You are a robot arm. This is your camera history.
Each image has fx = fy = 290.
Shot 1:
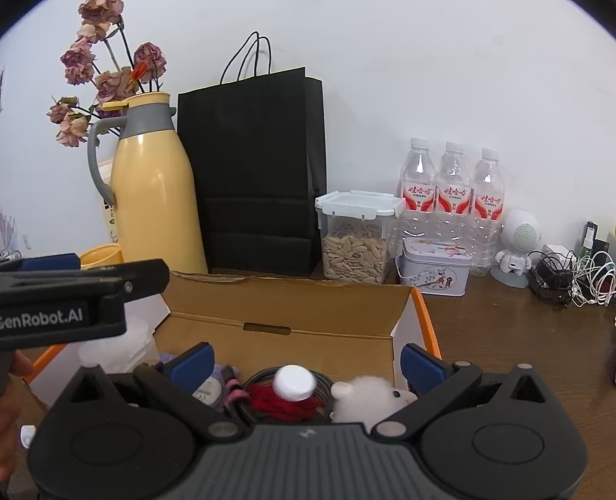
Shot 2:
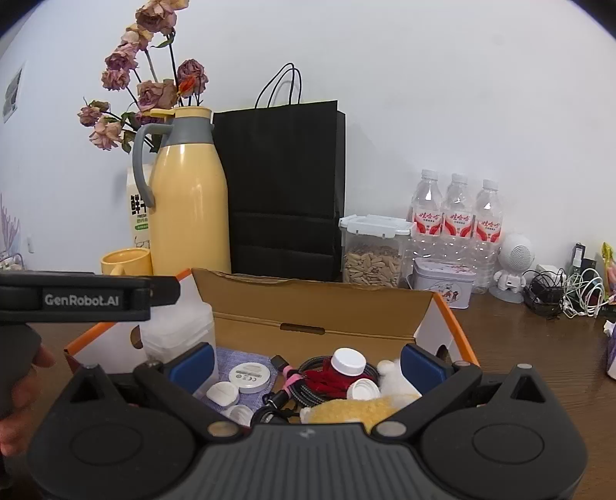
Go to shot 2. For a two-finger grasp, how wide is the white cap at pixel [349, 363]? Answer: Probably around 0.030 m.
